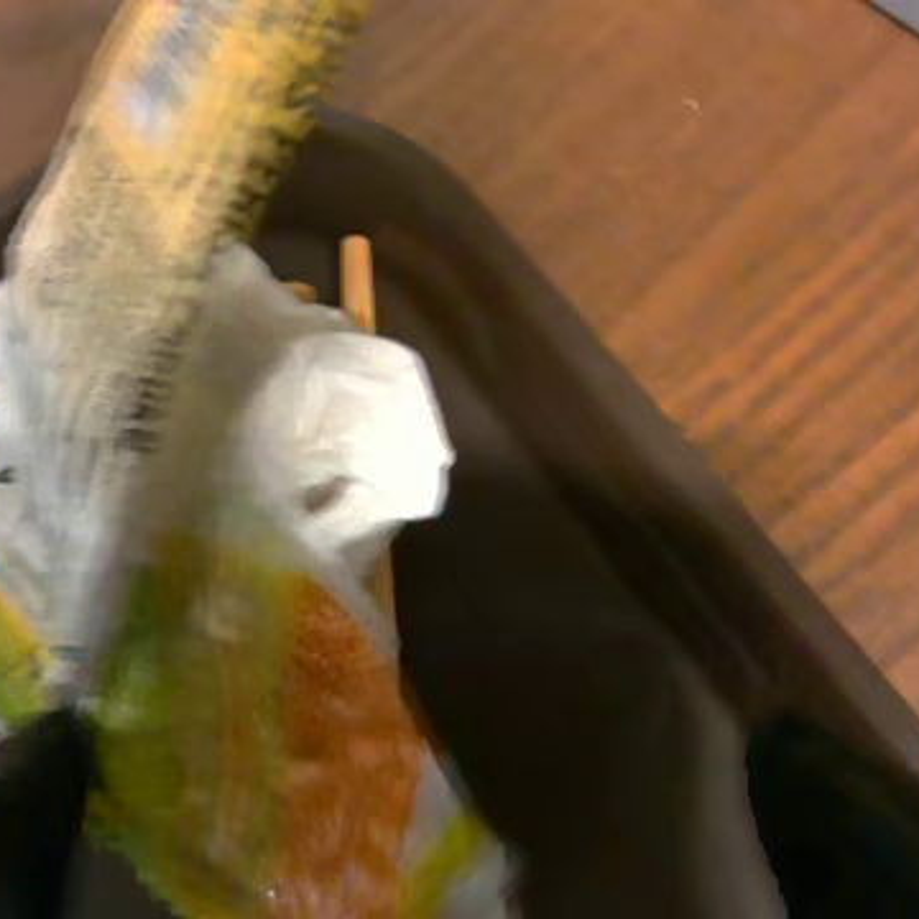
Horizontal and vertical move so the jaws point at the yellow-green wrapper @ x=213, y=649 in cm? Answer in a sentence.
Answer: Before approaching the yellow-green wrapper @ x=213, y=649, the arm must first move 2.0 cm to the left and 1.8 cm up.
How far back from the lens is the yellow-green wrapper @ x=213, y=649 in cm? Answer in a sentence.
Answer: Looking through the camera, the yellow-green wrapper @ x=213, y=649 is about 8.3 cm away.
